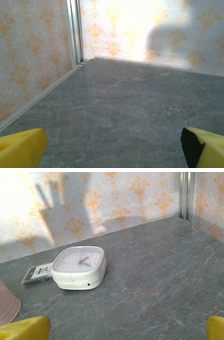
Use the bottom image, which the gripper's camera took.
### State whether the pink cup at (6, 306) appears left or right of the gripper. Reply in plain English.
The lateral correction needed for the pink cup at (6, 306) is to the left.

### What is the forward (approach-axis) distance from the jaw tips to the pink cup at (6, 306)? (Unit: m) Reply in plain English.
The approach-axis offset between the TCP and the pink cup at (6, 306) is 0.122 metres.

